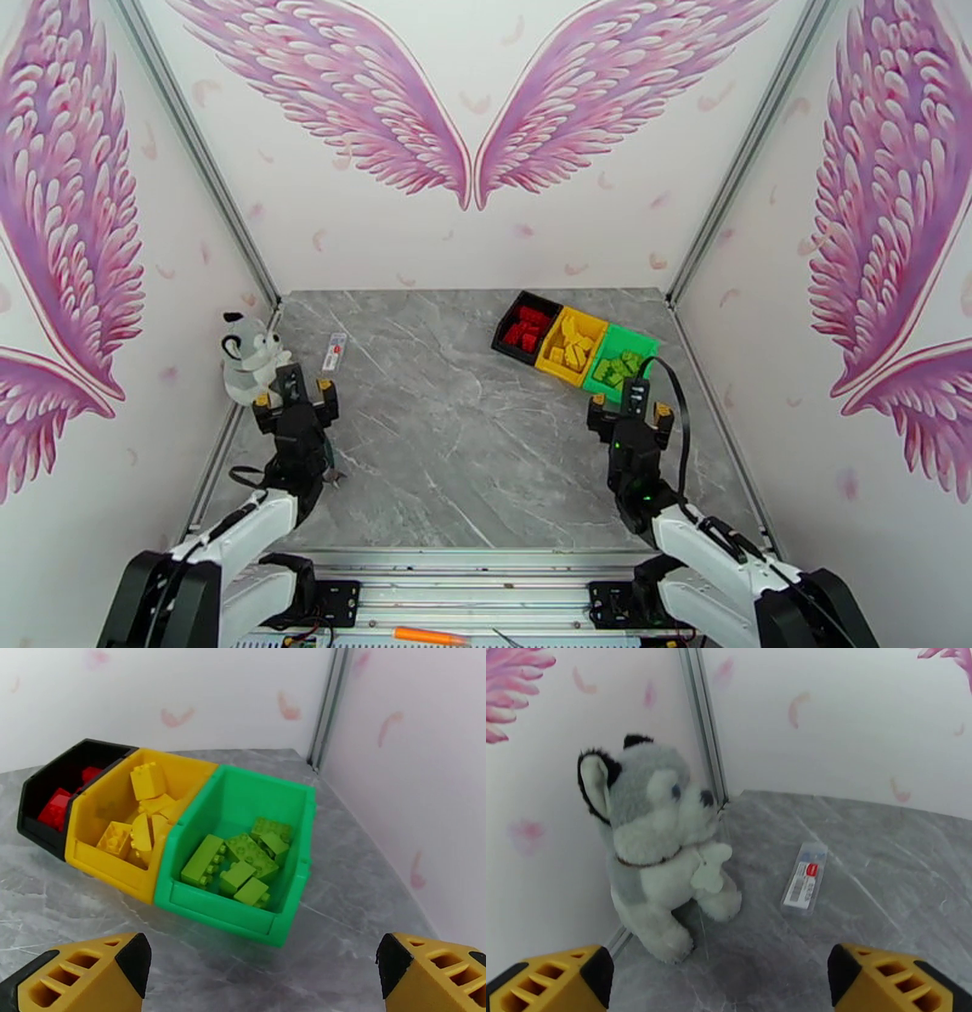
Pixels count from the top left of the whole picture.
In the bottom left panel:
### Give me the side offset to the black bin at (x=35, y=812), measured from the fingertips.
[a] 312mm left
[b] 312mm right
[a]

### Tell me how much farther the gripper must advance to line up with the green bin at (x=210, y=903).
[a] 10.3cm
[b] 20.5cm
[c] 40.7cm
[a]

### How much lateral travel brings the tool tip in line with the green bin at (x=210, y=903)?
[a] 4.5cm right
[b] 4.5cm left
[b]

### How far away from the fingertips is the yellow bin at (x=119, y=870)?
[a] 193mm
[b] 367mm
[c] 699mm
[a]

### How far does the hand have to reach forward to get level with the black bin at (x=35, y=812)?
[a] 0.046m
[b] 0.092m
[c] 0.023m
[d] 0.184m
[d]

